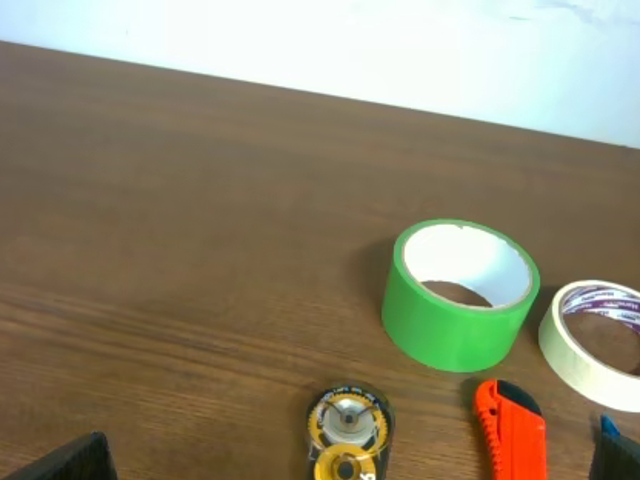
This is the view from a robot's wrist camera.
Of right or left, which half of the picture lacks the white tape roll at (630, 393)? Left.
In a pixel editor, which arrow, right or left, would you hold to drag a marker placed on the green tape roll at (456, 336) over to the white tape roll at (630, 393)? Right.
